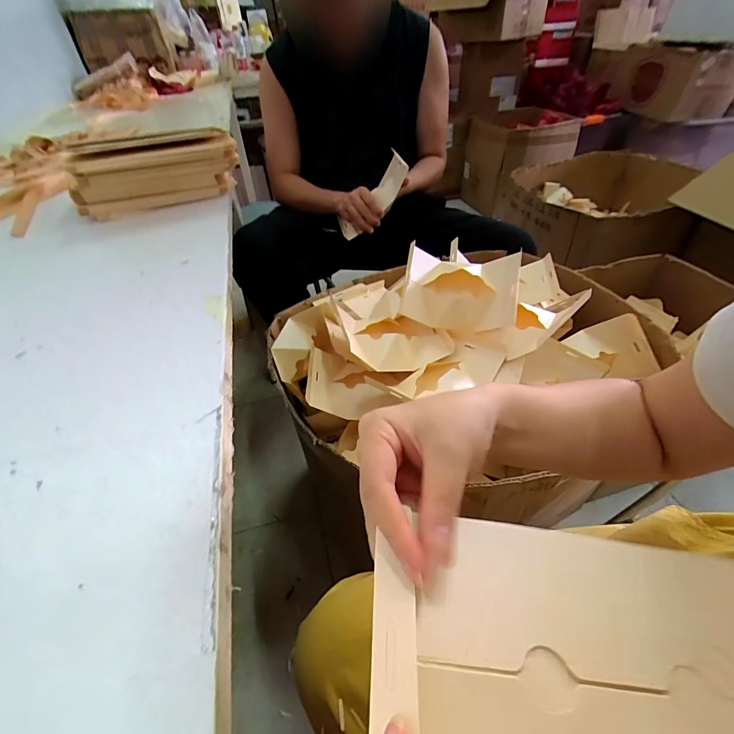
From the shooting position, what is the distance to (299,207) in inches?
41.13

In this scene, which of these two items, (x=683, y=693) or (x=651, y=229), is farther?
(x=651, y=229)

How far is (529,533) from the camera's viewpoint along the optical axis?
197 millimetres

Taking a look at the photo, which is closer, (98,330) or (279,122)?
(98,330)

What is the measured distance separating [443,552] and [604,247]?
1338mm

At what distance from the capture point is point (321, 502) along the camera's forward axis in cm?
102.8

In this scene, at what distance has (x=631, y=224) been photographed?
3.925 ft

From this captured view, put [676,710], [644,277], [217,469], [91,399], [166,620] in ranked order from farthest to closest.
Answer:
[644,277] > [91,399] > [217,469] > [166,620] > [676,710]

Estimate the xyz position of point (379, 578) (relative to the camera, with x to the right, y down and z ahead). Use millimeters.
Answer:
(6, 95, 165)

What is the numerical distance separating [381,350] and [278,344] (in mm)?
194

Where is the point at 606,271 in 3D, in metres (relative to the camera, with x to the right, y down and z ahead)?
(0.673, -0.269, 1.036)

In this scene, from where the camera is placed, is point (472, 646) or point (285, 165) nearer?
point (472, 646)

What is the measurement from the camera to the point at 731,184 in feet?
3.764

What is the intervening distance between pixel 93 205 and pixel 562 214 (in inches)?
56.72

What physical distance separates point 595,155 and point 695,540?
194.5 centimetres

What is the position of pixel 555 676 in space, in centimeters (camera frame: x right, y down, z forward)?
(7.9, 12.9, 15.4)

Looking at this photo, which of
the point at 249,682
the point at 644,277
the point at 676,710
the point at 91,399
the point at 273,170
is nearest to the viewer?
the point at 676,710

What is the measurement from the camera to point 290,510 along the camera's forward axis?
1013 millimetres

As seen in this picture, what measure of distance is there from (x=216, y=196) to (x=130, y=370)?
0.494 m

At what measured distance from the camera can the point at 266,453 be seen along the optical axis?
1.150m

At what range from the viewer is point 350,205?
919 mm

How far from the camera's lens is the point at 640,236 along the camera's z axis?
3.931 ft

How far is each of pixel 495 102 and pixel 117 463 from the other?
2.838 metres
